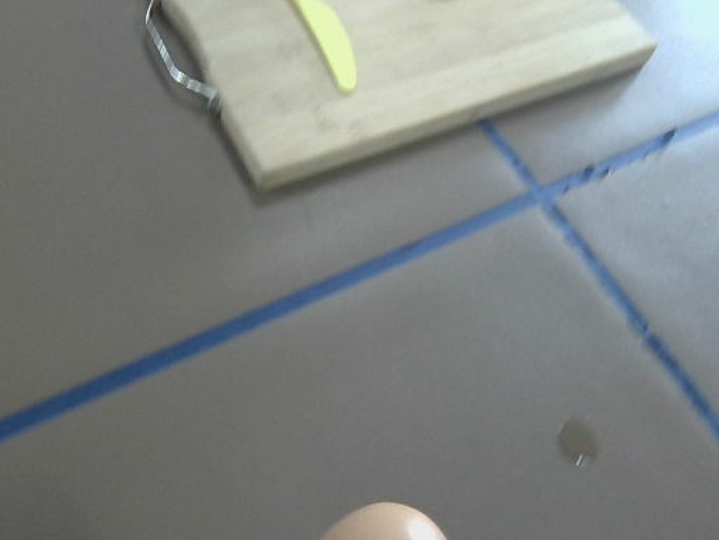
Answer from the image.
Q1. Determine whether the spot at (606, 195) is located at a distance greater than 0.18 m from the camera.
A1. Yes

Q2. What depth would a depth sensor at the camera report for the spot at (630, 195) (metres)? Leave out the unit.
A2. 0.418

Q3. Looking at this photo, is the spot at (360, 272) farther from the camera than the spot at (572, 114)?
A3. No

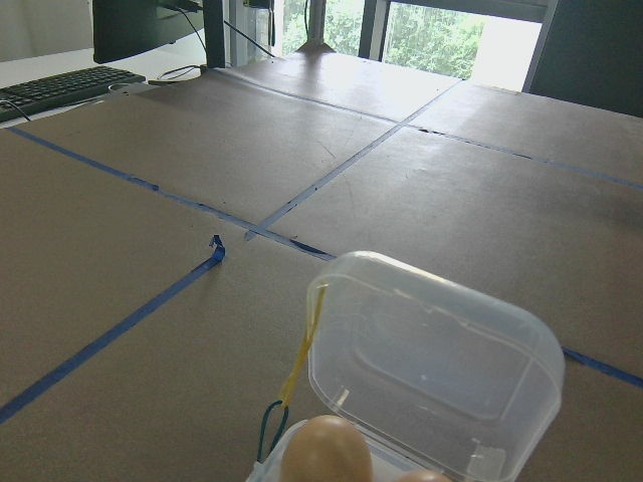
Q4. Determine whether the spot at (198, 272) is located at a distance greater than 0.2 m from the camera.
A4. Yes

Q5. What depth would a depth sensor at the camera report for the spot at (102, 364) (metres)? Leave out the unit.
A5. 0.305

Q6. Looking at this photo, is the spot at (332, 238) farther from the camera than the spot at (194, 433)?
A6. Yes

